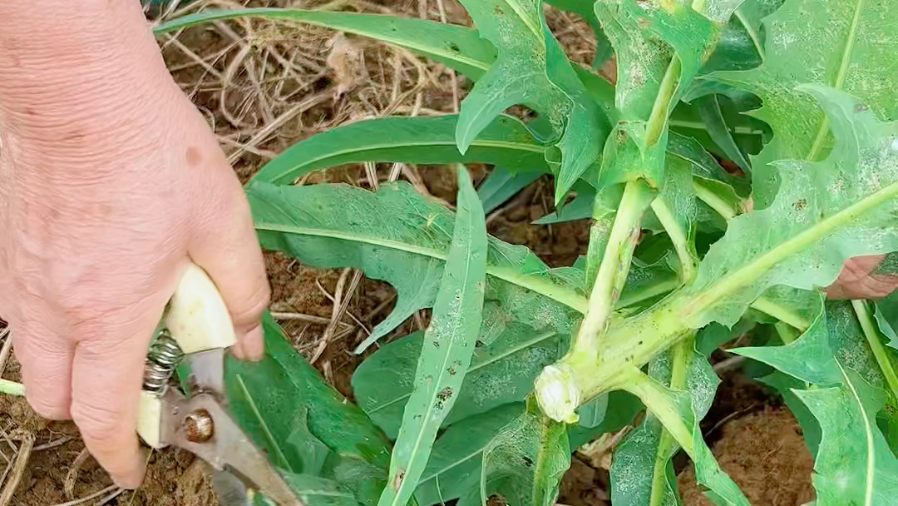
the serrated leaf @ <372, 26> vs point <26, 17> closest	point <26, 17>
depth at the steel spring @ <160, 363> (inches)	20.4
point <313, 335> distance to camera (inches)	30.0
point <61, 186> camera distance (inches)	19.3
estimated depth of point <585, 355> (inches)	19.1
range point <61, 186> to the serrated leaf @ <372, 26> (inches)	7.0
